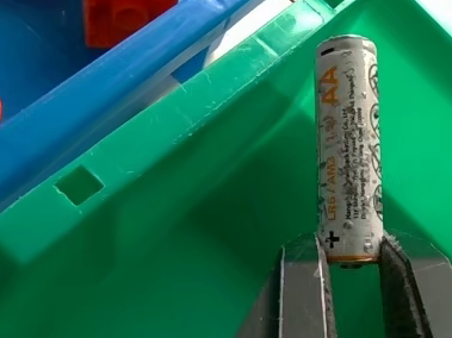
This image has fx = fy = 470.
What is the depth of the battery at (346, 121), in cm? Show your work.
Real span ≈ 5.2 cm
Edge pixels: (344, 36), (352, 263)
Apparent span = √((352 − 344)² + (263 − 36)²) = 227 px
Depth = focal length × real span / apparent span = 470 × 5.2 / 227 = 10.8 cm
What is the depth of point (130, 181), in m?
0.102
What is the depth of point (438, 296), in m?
0.069
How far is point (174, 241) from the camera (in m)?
0.179
